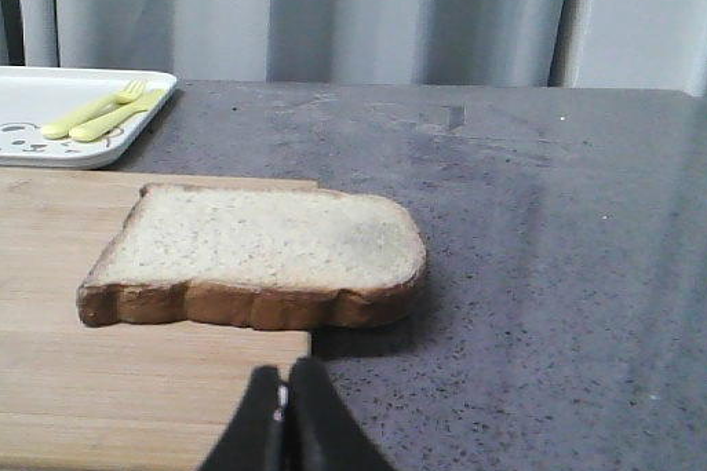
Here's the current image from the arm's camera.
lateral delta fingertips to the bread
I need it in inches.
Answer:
0.5 in to the left
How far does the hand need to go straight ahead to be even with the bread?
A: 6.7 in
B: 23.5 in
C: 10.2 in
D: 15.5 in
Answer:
A
